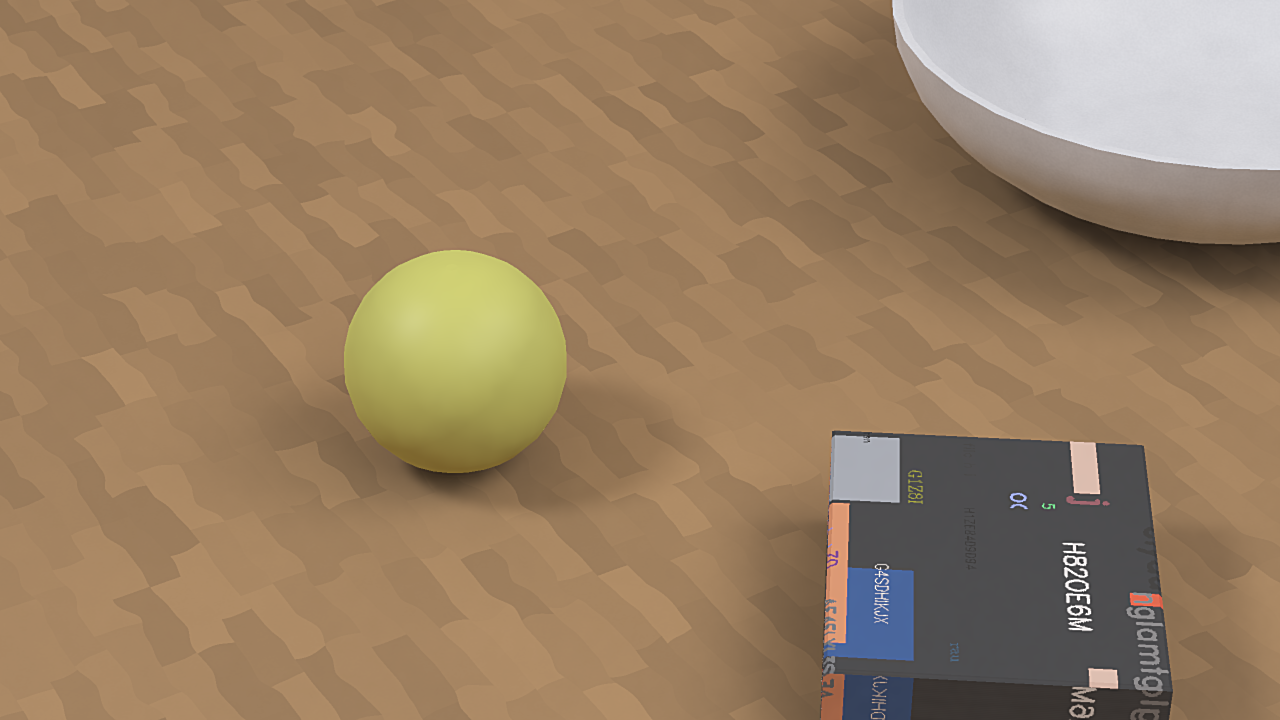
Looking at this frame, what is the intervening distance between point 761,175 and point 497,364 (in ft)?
0.604

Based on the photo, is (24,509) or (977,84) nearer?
(24,509)

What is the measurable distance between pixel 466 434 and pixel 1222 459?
19.8 cm

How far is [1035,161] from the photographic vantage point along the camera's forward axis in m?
0.787

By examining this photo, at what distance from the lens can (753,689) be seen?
66.5 cm

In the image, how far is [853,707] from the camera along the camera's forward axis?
0.632 meters

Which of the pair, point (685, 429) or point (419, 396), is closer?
point (419, 396)

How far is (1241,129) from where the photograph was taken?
2.877ft

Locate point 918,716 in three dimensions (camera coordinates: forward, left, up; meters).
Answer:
(0.632, -0.062, -0.079)

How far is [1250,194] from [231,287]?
28.4 centimetres

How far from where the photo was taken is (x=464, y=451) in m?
0.709

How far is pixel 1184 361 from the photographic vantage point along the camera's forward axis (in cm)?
77.9

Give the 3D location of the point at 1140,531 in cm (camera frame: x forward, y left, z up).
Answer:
(66.9, -11.7, -4.0)

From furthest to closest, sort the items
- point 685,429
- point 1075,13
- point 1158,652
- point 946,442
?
point 1075,13 → point 685,429 → point 946,442 → point 1158,652

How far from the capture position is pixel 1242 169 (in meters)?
0.763

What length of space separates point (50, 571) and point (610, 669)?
0.143 metres

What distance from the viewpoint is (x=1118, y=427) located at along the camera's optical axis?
75.3 cm

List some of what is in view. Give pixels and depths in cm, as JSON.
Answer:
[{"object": "box", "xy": [991, 581], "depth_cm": 65.3}]
